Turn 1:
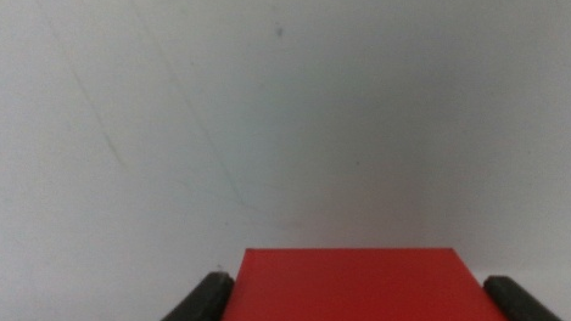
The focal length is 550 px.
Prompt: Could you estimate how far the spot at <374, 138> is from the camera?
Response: 0.147 meters from the camera.

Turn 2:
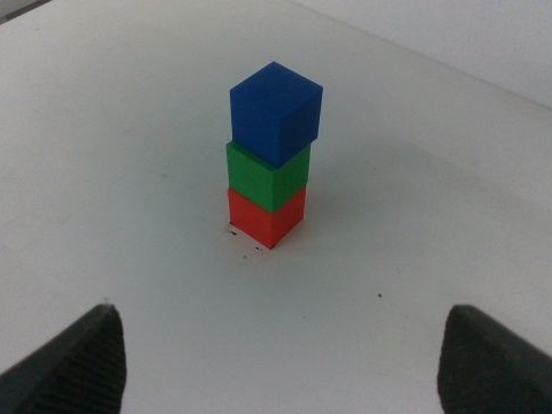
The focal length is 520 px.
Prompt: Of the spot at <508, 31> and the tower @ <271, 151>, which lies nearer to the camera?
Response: The closer one is the tower @ <271, 151>.

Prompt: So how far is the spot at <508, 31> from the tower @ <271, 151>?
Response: Somewhere around 0.354 meters.

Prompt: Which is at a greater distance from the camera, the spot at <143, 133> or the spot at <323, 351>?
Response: the spot at <143, 133>

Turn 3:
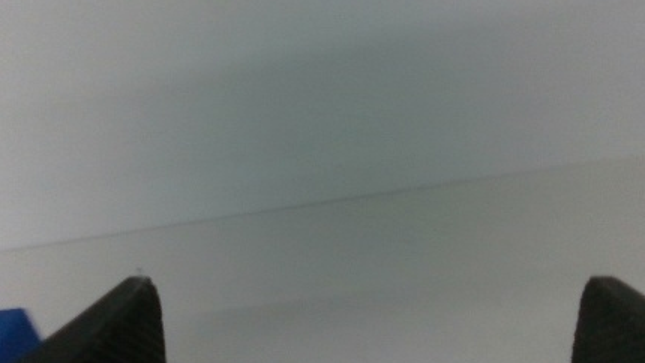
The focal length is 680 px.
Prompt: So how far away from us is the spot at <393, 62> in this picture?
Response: Close to 0.627 meters.

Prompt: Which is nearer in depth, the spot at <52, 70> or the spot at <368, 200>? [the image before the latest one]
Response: The spot at <368, 200>.

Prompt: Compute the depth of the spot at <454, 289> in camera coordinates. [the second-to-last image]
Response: Close to 0.456 meters.

